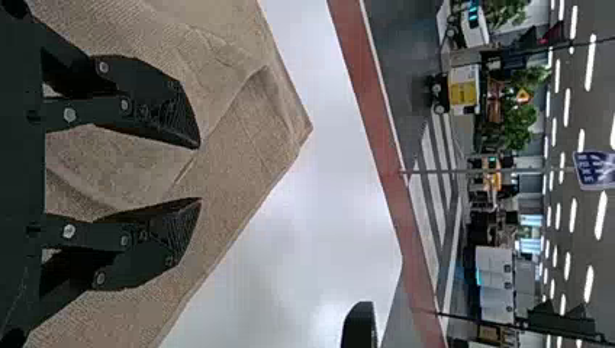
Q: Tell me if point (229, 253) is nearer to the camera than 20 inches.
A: yes
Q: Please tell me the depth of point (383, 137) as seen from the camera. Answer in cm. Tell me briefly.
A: The distance between the lens and point (383, 137) is 320.7 centimeters.
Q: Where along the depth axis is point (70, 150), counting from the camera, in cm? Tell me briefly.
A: Along the camera's viewing axis, point (70, 150) is 19.2 centimeters out.
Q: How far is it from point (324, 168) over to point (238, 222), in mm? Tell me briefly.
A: The estimated distance from point (238, 222) to point (324, 168) is 195 millimeters.
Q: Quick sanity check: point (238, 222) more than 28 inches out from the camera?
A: no
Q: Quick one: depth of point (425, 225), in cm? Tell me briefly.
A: From the lens, point (425, 225) is about 454.6 centimeters away.
